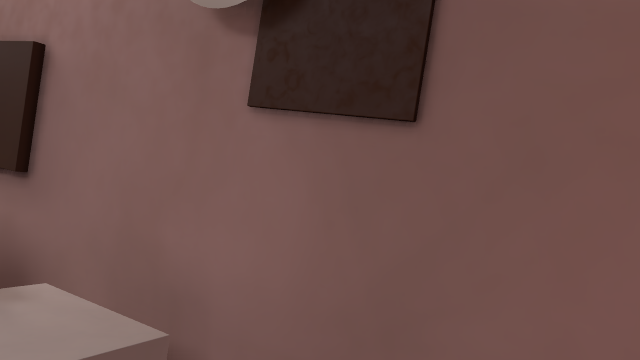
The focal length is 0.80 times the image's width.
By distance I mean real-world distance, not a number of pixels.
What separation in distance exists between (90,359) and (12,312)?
0.187 m

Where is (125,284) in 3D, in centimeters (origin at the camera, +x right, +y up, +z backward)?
(-38.3, -20.6, -100.7)

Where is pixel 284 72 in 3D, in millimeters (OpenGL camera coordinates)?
(-58, 175, -834)

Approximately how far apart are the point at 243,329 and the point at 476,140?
0.486 metres

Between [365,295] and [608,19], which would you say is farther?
[365,295]

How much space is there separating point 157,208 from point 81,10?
1.648 feet

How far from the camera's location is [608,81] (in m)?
0.611

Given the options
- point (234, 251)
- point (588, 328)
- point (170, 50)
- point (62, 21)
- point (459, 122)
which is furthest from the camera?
point (62, 21)

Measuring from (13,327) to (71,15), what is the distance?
75.4 centimetres

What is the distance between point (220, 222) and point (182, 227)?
0.298ft

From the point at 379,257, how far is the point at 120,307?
566 millimetres

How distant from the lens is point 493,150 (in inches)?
26.49

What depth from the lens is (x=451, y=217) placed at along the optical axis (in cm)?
69.5

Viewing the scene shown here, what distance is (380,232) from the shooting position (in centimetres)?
74.5

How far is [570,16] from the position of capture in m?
0.636

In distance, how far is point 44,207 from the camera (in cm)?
115.3

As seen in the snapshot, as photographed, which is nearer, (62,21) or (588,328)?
(588,328)

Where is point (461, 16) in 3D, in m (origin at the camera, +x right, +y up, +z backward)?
(0.195, 0.225, -0.704)

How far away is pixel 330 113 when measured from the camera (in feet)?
2.585

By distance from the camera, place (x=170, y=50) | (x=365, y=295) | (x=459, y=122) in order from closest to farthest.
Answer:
1. (x=459, y=122)
2. (x=365, y=295)
3. (x=170, y=50)

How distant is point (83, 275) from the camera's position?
107.2 cm

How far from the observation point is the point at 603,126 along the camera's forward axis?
611 millimetres

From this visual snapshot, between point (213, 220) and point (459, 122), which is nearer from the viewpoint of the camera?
point (459, 122)
